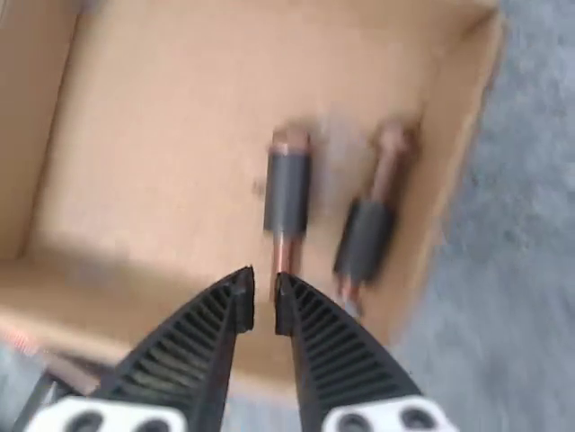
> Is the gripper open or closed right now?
The gripper looks slightly open, with a narrow gap between its fingertips.
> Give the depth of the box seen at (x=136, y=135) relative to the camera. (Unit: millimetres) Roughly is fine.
187 mm
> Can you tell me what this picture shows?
A blurry view from above of a black, ribbed two-fingered gripper over an open tan box holding two copper-coloured rods with dark sleeves, on a mottled grey surface.
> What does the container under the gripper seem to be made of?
Brown cardboard
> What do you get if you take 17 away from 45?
28
